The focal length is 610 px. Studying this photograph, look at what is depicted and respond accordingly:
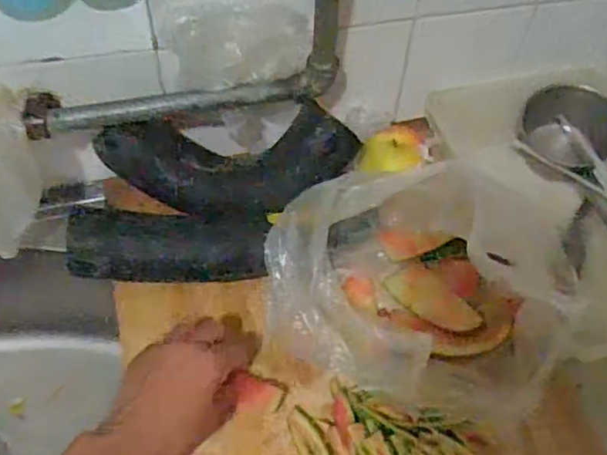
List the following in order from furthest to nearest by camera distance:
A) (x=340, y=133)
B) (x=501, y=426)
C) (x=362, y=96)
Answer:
(x=362, y=96), (x=340, y=133), (x=501, y=426)

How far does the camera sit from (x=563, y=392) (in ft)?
1.654

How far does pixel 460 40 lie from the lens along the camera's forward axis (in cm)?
67.7

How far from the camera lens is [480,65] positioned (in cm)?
67.5

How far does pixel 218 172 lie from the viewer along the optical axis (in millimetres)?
578

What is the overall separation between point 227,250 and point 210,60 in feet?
0.569

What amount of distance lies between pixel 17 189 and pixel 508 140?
51.2cm

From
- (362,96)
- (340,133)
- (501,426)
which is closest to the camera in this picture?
(501,426)

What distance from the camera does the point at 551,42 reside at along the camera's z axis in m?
0.646

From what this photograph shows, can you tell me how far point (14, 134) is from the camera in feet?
1.739

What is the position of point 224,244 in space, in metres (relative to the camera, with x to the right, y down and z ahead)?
(-0.075, 0.016, 0.579)

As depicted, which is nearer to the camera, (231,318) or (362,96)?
(231,318)

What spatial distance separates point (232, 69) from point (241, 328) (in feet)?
0.776

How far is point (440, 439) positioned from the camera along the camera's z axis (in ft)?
1.524

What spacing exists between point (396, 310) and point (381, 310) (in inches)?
0.54

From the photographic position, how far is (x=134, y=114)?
0.564m

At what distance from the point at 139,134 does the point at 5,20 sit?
157 mm

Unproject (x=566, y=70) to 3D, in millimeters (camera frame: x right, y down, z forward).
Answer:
(293, -175, 660)

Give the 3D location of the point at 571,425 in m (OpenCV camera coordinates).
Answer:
(0.223, 0.165, 0.491)

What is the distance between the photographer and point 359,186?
0.526 meters

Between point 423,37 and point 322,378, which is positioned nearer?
point 322,378

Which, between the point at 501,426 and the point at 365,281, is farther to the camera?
the point at 365,281

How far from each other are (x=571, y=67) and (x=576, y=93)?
0.099ft
